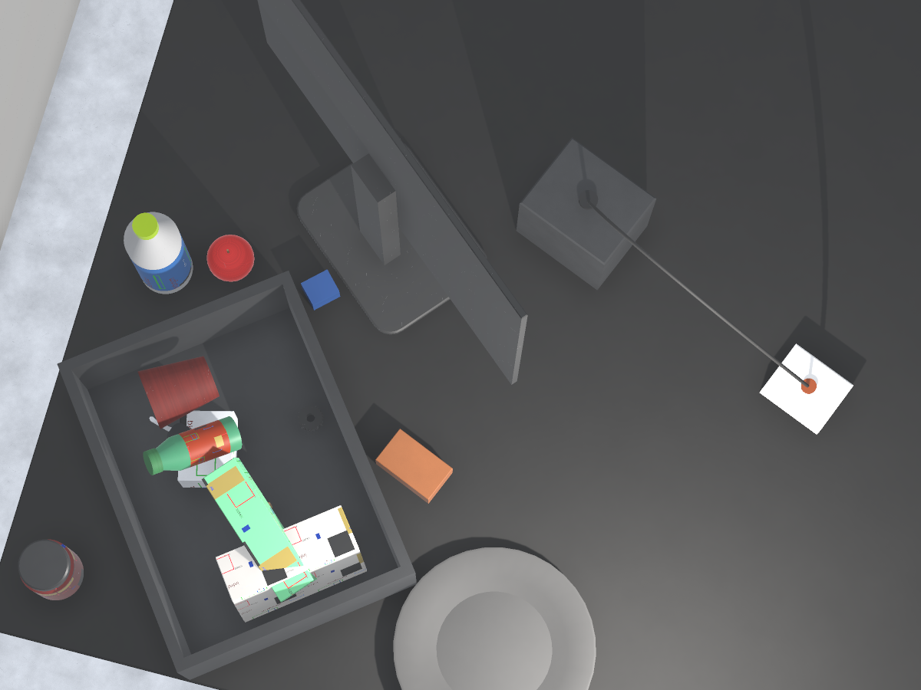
Of the block @ x=320, y=290 and the spot at x=105, y=195, the lower depth value goes to the block @ x=320, y=290.
The box @ x=255, y=524 appears at a camera distance of 2.44 m.
Measured in 3D, the distance from the spot at x=338, y=552 to the bottle @ x=158, y=252 is 0.42 m.
Measured from the camera, the spot at x=209, y=370 is 2.48 m away.
distance from the block @ x=320, y=290 to the box @ x=255, y=524 is roughly 0.33 m
From the lens, the spot at x=896, y=539 is about 2.55 m away.
The Euclidean distance from the spot at x=209, y=370 to the spot at x=467, y=234 measures 0.47 m.
